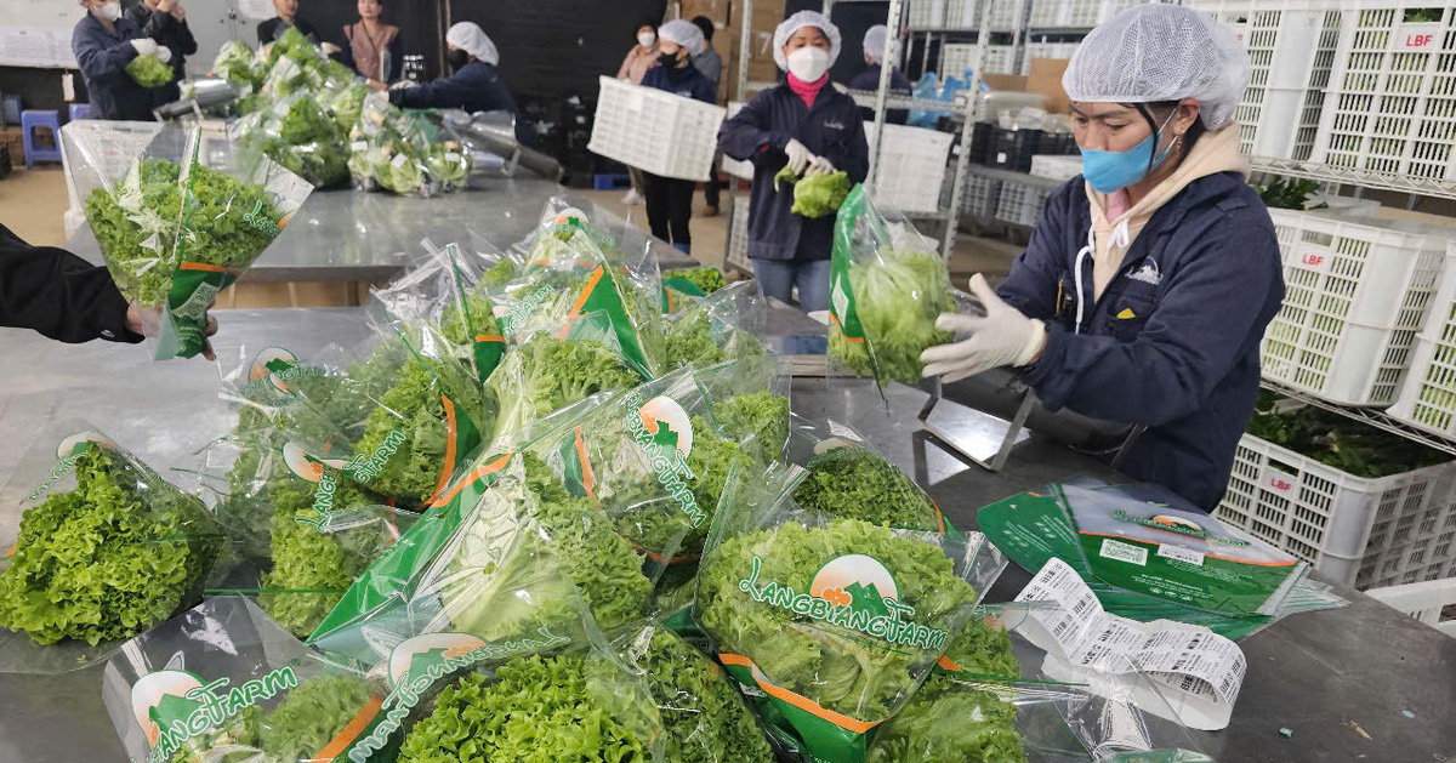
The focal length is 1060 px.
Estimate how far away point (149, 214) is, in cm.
134.0
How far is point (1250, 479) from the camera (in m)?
2.375
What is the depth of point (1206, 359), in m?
1.532
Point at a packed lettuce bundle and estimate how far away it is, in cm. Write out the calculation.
Location: (496, 564)
Edges: (313, 633), (677, 540)
Apparent size = sqrt((677 - 313)**2 + (633 - 540)**2) = 376 px
Physical size ~ 32.5 cm
Distance from the camera = focal length * physical size / apparent size = 1060 * 32.5 / 376 = 91.6 cm
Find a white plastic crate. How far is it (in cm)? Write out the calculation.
Location: (655, 130)
Edges: (597, 113), (716, 149)
Apparent size = sqrt((716 - 597)**2 + (149 - 113)**2) = 124 px
Physical size ~ 44.1 cm
Distance from the camera = focal length * physical size / apparent size = 1060 * 44.1 / 124 = 377.0 cm
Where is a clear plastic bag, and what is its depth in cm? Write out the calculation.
Location: (177, 218)
Edges: (61, 131), (245, 268)
Apparent size = sqrt((245 - 61)**2 + (268 - 131)**2) = 229 px
Physical size ~ 29.3 cm
Distance from the camera = focal length * physical size / apparent size = 1060 * 29.3 / 229 = 135.6 cm
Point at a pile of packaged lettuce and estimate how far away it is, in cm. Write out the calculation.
Location: (333, 121)
Edges: (212, 63), (464, 186)
Apparent size = sqrt((464 - 212)**2 + (186 - 63)**2) = 280 px
Physical size ~ 82.0 cm
Distance from the camera = focal length * physical size / apparent size = 1060 * 82.0 / 280 = 310.4 cm
